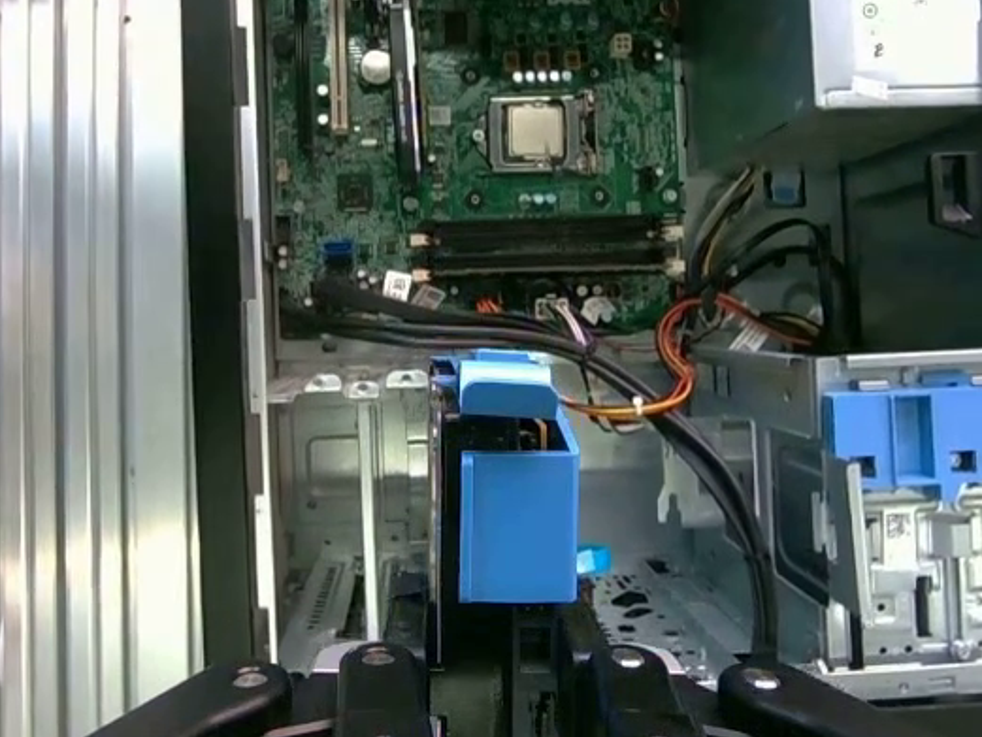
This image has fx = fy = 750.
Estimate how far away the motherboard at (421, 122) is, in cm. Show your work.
True size ≈ 24.4 cm
Edge pixels: (271, 128), (676, 114)
Size in pixels = √((676 − 271)² + (128 − 114)²) = 405 px
Depth = focal length × true size ÷ size in pixels = 750 × 24.4 ÷ 405 = 45.2 cm
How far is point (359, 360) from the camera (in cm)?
44.9
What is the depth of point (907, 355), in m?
0.301
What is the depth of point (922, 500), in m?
0.304
